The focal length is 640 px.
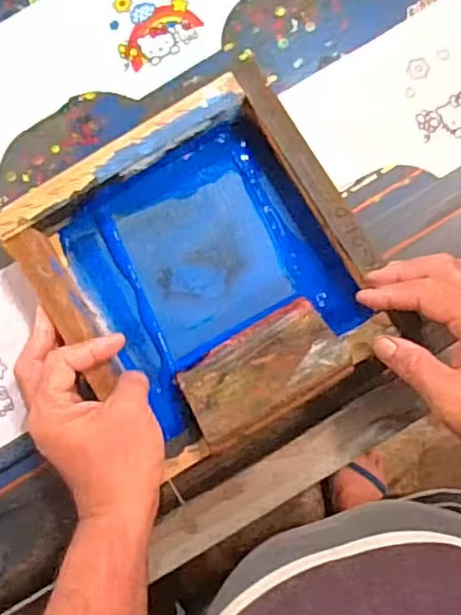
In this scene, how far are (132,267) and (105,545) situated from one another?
224 mm

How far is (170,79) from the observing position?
0.578 metres

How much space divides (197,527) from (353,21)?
453mm

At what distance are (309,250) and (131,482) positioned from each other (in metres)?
0.237

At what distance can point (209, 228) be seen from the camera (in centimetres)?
54.4

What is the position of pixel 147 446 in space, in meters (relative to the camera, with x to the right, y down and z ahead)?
(-0.057, 0.096, 0.443)

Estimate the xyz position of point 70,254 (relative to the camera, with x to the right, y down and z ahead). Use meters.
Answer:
(-0.135, -0.045, 0.541)

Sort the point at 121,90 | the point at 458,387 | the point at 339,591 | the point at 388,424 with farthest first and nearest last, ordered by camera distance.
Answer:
1. the point at 121,90
2. the point at 388,424
3. the point at 458,387
4. the point at 339,591

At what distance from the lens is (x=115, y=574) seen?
16.31 inches

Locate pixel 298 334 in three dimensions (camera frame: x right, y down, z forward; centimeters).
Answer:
(5.1, 2.0, 48.4)

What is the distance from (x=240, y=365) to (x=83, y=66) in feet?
1.031

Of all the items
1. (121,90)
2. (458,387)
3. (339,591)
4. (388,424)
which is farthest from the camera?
(121,90)

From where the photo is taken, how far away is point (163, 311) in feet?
1.758

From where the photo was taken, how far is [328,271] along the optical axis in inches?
20.86

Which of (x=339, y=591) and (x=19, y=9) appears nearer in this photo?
(x=339, y=591)

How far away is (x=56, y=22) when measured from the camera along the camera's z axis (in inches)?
23.44

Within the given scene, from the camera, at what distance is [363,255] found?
19.36 inches

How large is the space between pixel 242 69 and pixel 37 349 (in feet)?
0.896

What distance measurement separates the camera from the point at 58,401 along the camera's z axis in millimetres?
443

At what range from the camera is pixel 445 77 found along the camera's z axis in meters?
0.547

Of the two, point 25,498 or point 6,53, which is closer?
point 25,498

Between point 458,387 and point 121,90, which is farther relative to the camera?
point 121,90

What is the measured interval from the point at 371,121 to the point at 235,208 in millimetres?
139
